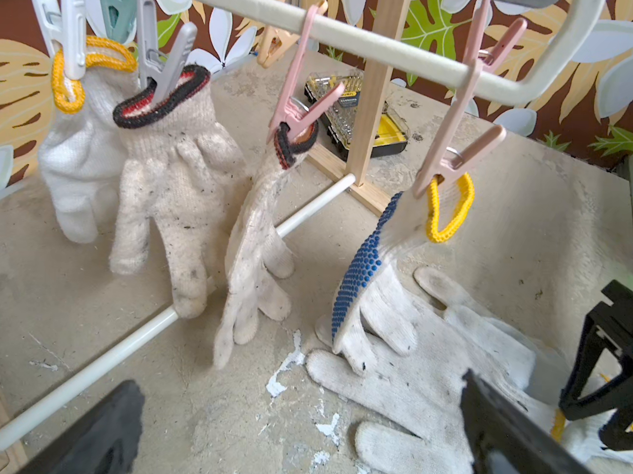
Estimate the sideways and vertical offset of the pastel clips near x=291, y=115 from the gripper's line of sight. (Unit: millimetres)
8 to the left and 47 up
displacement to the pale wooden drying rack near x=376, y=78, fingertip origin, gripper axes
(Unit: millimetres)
75 to the right, 51 up and 305 forward
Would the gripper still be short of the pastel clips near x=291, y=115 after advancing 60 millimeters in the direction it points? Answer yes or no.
yes
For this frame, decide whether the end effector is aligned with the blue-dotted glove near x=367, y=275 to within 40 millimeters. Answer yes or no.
no
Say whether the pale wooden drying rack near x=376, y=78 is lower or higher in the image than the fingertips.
higher
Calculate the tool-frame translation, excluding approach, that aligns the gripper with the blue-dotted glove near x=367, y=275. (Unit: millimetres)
43 to the right and 50 down
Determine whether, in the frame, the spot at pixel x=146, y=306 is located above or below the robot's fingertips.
above
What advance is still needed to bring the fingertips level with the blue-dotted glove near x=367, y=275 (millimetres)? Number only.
122
